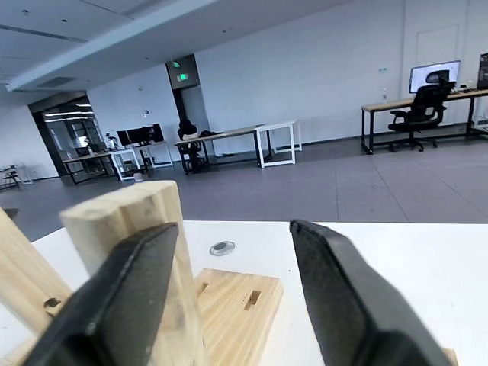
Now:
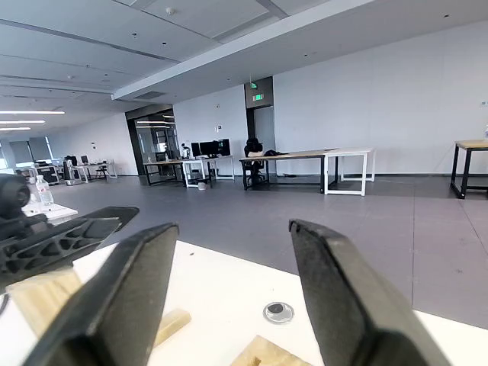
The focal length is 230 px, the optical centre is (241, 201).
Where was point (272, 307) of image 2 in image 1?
[217, 246]
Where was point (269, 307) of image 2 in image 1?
[214, 247]
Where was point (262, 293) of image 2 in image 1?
[207, 239]
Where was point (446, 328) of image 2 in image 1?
[344, 227]
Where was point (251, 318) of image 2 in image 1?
[199, 258]
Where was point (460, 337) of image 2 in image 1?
[354, 230]
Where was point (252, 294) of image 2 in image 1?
[198, 243]
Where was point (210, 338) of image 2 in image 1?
hidden
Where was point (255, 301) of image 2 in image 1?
[201, 246]
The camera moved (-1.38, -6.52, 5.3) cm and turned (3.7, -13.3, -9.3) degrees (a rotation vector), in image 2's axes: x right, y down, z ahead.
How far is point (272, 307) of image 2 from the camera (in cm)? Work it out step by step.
Same point in image 1: (217, 246)
Lens distortion: small
With the camera's turn undone = (217, 246) rotated by (-3.7, 13.3, 9.3) degrees = (262, 261)
Disparity in y = 261 - 307 = -46 px
Pixels from centre = 261 - 201 = 60 px
Depth = (focal length · move down - pixels from centre · move ahead) / disparity = (230 · (-6.52) - 60 · 5.3) / (-46) = (-1499.6 - 318) / (-46) = -1817.6 / (-46) = 39.5 cm
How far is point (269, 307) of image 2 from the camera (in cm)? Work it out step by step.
Same point in image 1: (214, 247)
Lens distortion: small
With the camera's turn undone = (214, 247) rotated by (-3.7, 13.3, 9.3) degrees = (259, 262)
Disparity in y = 262 - 307 = -45 px
Pixels from centre = 262 - 201 = 61 px
Depth = (focal length · move down - pixels from centre · move ahead) / disparity = (230 · (-6.52) - 61 · 5.3) / (-45) = (-1499.6 - 323.3) / (-45) = -1822.9 / (-45) = 40.5 cm
